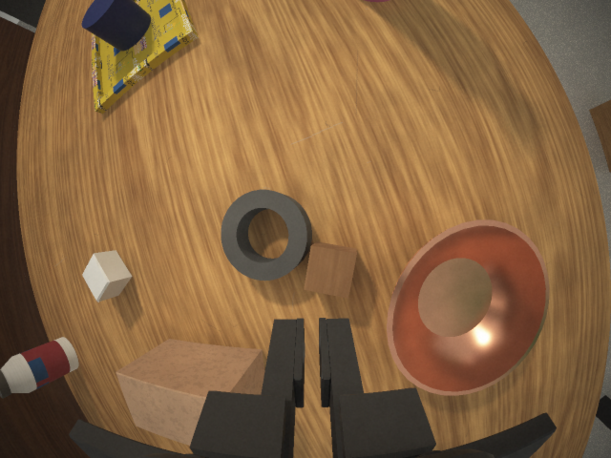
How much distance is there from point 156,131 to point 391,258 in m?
0.20

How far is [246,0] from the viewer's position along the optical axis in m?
0.17

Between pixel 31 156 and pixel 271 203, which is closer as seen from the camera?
pixel 271 203

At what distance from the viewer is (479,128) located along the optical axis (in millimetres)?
149

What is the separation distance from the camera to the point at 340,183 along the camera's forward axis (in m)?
0.17

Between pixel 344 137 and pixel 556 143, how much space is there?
0.538 ft

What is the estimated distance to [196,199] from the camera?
18.4cm

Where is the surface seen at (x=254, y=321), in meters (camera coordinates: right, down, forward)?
(-0.035, 0.063, 0.180)

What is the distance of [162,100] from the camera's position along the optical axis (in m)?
0.19

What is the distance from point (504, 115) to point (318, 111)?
5.18 inches

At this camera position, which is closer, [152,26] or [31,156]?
[152,26]

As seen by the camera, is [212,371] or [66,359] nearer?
[212,371]

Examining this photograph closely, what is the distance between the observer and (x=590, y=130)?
71.0 cm

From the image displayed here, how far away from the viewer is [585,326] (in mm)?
134

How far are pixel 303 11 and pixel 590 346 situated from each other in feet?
1.22

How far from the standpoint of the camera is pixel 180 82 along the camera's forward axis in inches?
7.27

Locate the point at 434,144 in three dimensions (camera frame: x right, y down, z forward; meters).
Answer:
(0.082, -0.053, 0.155)
